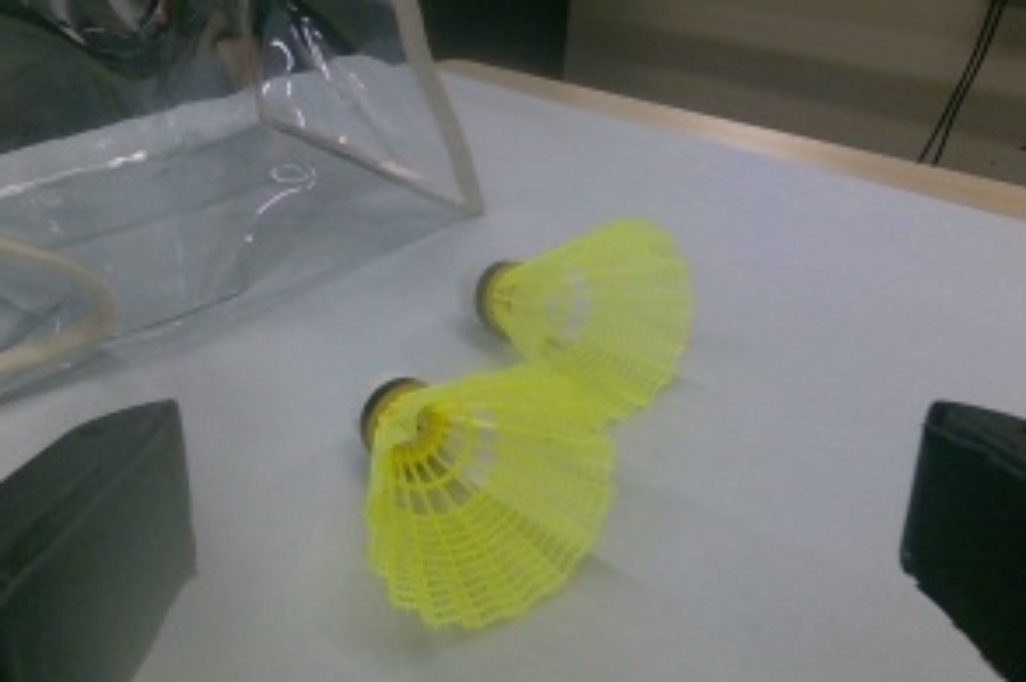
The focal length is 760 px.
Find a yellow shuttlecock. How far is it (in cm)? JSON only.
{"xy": [586, 306], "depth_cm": 26.3}
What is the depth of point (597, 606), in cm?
19.0
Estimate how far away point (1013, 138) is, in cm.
125.6
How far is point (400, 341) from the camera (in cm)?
28.7
